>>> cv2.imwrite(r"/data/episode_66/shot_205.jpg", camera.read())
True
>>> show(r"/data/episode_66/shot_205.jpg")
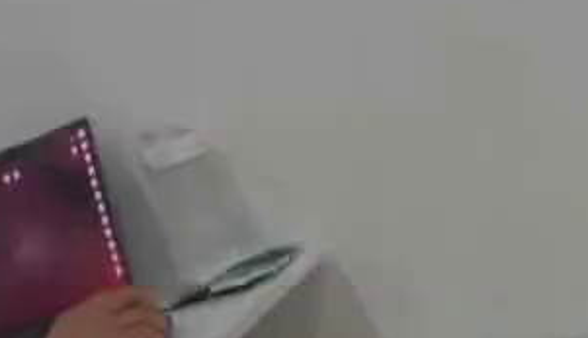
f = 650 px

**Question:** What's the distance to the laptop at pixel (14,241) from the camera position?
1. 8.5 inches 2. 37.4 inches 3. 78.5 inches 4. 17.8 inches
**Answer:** 2

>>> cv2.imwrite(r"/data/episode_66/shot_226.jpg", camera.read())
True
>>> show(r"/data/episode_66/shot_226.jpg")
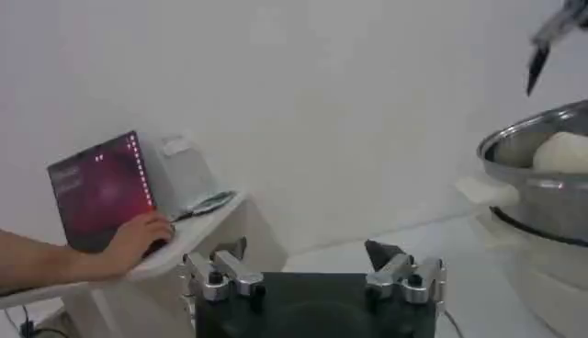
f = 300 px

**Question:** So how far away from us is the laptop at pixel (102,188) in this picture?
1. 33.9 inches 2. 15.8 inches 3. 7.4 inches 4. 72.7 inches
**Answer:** 1

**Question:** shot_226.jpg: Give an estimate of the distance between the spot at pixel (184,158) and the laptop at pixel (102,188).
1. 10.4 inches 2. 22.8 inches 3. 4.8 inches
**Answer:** 1

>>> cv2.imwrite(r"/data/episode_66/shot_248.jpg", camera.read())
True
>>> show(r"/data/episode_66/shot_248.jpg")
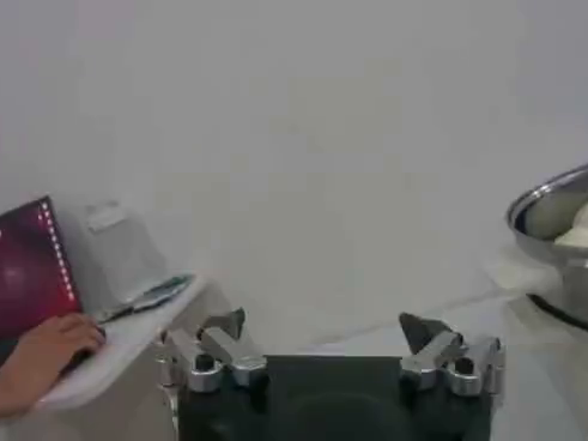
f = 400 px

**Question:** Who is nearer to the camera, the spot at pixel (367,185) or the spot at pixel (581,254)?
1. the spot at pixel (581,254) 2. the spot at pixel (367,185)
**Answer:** 1

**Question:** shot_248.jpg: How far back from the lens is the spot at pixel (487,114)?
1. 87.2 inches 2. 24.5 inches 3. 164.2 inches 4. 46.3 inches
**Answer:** 2

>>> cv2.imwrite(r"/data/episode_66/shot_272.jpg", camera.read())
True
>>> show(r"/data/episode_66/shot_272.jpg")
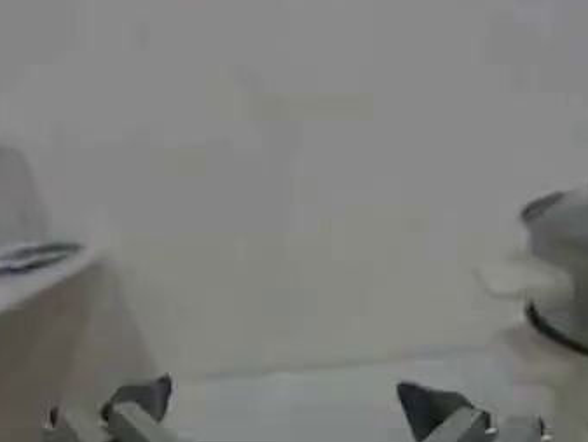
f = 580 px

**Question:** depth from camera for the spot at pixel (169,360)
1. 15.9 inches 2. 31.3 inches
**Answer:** 2

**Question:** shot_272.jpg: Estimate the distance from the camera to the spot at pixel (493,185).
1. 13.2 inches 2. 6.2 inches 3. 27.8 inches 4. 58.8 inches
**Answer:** 3

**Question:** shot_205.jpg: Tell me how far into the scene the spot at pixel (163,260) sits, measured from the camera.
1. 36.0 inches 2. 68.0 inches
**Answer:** 1

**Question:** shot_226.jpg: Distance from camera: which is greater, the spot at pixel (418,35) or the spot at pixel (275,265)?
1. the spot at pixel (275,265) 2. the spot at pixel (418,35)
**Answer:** 1

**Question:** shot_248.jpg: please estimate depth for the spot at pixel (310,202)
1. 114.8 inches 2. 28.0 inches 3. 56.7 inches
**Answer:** 2

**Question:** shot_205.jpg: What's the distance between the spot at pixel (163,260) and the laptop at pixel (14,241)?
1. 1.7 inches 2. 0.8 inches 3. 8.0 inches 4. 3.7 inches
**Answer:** 3

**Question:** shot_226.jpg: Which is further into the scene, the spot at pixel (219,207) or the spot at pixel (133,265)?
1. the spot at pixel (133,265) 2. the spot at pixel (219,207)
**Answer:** 2

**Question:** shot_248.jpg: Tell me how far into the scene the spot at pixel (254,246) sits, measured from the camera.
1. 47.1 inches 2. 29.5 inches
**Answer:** 2

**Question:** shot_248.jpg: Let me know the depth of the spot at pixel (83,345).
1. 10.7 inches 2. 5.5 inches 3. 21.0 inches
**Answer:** 3

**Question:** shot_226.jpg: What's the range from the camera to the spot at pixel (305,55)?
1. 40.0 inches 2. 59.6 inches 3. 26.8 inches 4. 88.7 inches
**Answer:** 3

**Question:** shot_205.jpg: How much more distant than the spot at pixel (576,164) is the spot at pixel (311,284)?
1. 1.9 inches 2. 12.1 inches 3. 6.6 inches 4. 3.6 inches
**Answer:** 3

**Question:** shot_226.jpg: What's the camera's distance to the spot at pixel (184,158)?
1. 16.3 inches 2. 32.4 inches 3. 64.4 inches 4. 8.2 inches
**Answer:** 2

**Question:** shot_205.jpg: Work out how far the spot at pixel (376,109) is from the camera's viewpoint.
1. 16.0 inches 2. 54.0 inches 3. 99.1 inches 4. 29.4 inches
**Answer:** 4

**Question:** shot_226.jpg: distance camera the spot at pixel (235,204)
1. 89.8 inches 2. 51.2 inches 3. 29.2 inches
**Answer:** 3

